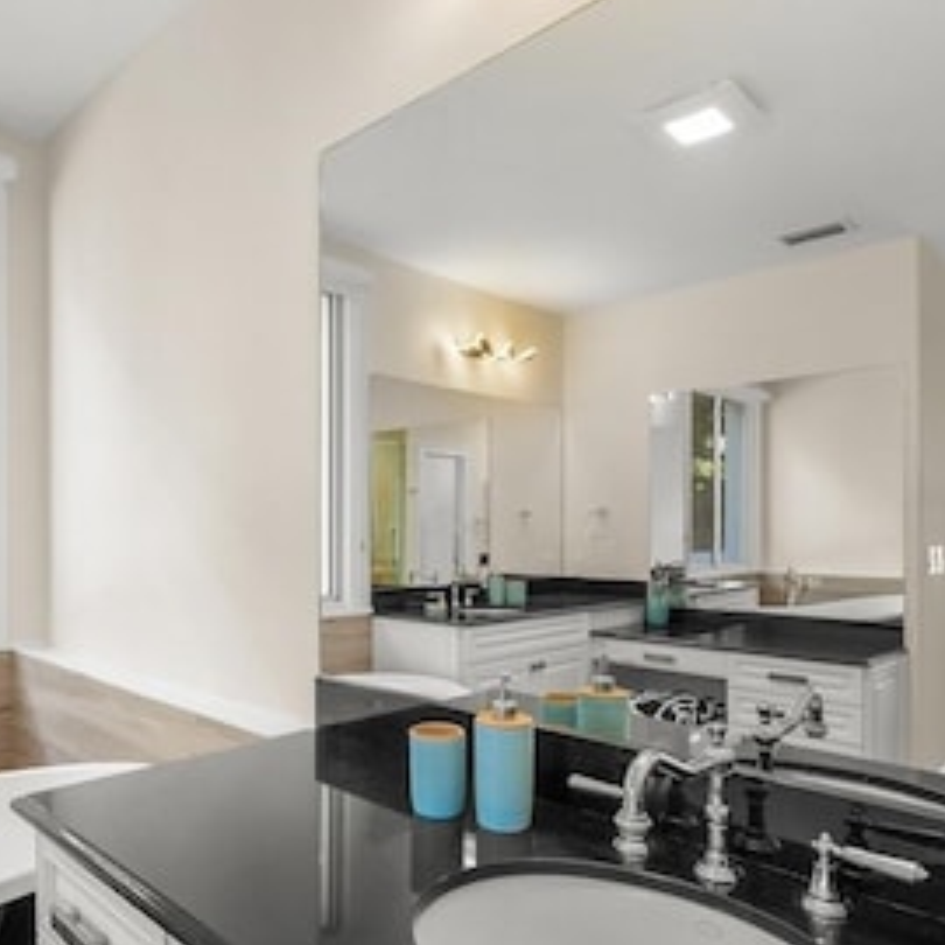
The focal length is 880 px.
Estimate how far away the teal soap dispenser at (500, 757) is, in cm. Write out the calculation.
Opposite edges: (504, 680), (504, 835)
Physical size ≈ 20.9 cm
Apparent size = 835 - 680 = 155 px
Distance = focal length × physical size / apparent size = 880 × 20.9 / 155 = 118.7 cm
